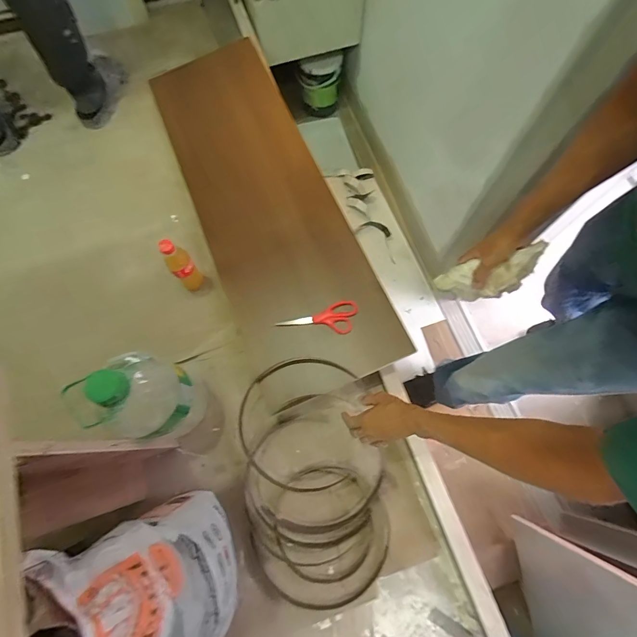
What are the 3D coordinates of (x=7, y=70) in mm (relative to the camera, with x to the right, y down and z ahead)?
(-915, -729, 1054)

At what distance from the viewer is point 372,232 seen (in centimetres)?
135.5

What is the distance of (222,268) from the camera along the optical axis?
0.93 meters

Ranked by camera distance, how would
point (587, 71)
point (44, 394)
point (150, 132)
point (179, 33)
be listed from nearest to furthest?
point (587, 71), point (44, 394), point (150, 132), point (179, 33)

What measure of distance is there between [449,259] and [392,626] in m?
0.95

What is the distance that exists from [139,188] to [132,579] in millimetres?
889

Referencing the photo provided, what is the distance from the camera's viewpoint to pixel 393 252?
1332mm

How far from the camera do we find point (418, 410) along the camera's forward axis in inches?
21.49

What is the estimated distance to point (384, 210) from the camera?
4.488 feet

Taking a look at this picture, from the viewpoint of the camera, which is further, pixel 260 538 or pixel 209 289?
pixel 209 289

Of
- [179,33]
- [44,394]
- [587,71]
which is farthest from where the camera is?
[179,33]

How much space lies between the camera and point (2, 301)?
87.7 cm

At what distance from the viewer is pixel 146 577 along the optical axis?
39.0cm

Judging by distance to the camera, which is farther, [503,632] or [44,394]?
[44,394]

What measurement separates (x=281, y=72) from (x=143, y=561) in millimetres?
1402

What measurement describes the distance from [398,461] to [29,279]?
98.7cm

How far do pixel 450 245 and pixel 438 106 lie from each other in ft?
1.30

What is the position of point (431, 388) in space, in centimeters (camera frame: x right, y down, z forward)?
(34.9, 21.7, 110.0)

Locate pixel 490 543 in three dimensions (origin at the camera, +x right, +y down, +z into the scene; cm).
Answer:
(49.4, 64.5, 102.3)

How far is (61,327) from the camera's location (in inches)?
35.28

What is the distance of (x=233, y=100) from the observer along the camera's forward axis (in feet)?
3.54

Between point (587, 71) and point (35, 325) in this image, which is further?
point (35, 325)

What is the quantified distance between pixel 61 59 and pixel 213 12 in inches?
22.53
